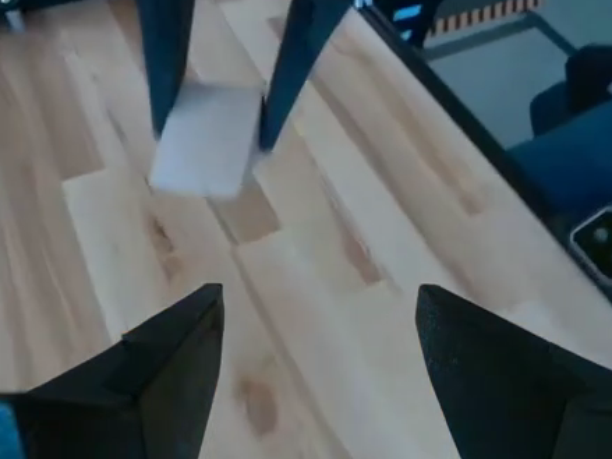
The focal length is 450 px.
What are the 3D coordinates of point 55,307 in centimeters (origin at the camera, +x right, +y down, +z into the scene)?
(-15.8, 4.9, 27.6)

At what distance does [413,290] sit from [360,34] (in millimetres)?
268

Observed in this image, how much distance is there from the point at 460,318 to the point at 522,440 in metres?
0.023

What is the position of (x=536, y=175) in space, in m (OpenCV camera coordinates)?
(0.186, -0.044, 0.371)

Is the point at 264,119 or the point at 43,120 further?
the point at 43,120

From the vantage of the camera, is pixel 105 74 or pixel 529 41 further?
pixel 529 41

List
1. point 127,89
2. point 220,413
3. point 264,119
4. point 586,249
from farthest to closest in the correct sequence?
point 127,89 > point 586,249 > point 220,413 > point 264,119

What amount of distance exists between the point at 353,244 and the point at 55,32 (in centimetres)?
33.0

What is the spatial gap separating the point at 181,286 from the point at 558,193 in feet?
0.969

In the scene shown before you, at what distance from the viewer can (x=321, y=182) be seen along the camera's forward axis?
34.8 cm

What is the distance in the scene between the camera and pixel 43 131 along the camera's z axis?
34.1 centimetres

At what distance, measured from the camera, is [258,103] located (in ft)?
0.517

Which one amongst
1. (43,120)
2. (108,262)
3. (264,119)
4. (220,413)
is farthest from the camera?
(43,120)

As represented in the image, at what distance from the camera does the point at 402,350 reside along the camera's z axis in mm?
290

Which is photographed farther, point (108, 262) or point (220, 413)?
point (108, 262)

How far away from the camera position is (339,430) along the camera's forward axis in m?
0.262

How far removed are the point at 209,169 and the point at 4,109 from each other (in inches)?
11.72

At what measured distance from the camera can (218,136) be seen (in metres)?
0.152

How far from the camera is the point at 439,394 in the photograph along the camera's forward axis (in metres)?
0.096

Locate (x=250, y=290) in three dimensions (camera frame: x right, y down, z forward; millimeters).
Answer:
(-37, 41, 298)

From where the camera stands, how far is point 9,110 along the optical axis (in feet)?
1.140

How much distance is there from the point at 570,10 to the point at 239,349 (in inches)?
70.47

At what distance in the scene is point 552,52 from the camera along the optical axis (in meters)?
1.444
